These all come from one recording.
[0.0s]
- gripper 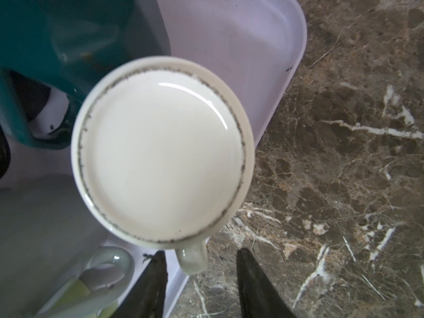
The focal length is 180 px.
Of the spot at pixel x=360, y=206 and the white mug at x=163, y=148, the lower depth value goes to the white mug at x=163, y=148.
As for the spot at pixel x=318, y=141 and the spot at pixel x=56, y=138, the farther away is the spot at pixel x=318, y=141.
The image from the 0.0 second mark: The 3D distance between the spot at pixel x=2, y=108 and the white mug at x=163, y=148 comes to 0.076 m.
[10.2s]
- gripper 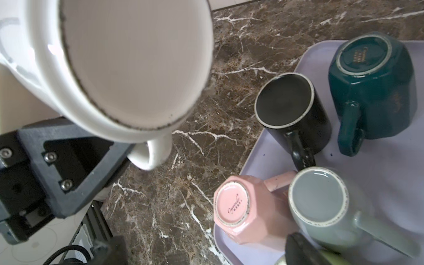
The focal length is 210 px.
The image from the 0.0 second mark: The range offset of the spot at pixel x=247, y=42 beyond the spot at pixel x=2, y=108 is 0.077 m.
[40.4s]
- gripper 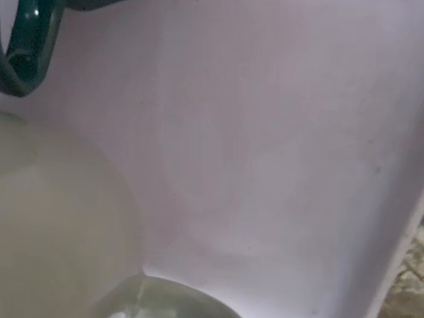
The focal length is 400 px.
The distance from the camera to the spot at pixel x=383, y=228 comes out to 0.155 m.
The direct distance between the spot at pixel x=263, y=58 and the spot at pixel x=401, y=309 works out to 0.095 m.
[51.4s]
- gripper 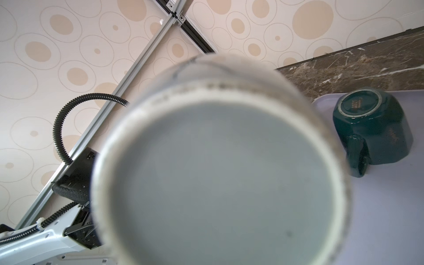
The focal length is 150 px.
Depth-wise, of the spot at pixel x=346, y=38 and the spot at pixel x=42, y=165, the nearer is the spot at pixel x=346, y=38.
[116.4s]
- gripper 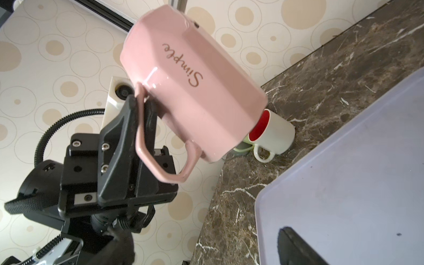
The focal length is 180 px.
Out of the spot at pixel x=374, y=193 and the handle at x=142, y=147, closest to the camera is the handle at x=142, y=147.
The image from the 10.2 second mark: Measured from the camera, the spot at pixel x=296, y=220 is 0.215 m away.
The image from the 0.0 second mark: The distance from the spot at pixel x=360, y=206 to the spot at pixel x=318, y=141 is 0.077 m.
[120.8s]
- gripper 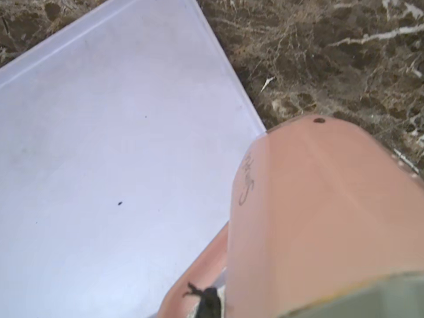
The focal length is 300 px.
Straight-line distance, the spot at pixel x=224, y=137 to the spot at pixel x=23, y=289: 0.240 m.
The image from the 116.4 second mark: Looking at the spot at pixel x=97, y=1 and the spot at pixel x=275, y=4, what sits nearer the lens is the spot at pixel x=275, y=4.
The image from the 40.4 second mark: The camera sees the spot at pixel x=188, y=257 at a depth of 0.149 m.
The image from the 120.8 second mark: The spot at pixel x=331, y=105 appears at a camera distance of 0.270 m.
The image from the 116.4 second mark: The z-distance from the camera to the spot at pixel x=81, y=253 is 0.213 m.
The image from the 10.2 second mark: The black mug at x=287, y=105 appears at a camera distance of 0.267 m.
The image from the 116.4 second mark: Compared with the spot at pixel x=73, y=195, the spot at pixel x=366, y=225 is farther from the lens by 0.087 m.
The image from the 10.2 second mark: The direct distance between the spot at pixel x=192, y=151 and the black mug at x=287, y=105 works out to 0.277 m.
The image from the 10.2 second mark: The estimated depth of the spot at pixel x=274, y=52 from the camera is 0.454 m.
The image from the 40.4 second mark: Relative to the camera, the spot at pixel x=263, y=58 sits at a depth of 0.156 m.
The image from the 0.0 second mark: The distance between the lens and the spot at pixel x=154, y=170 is 0.074 m.
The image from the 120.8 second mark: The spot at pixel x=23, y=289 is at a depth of 0.313 m.
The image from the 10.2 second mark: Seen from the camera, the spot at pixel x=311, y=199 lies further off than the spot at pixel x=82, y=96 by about 0.135 m.
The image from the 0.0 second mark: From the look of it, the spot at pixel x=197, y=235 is 0.079 m from the camera.
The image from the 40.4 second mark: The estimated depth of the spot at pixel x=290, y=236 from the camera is 0.154 m.
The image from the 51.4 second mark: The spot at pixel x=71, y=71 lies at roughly 0.525 m from the camera.
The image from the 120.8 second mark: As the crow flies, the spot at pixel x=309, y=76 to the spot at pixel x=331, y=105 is 0.033 m.
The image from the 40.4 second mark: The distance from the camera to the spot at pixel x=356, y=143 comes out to 0.158 m.
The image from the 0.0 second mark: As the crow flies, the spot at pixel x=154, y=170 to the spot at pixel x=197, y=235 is 0.033 m.
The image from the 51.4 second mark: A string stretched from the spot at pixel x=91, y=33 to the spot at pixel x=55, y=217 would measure 0.587 m.
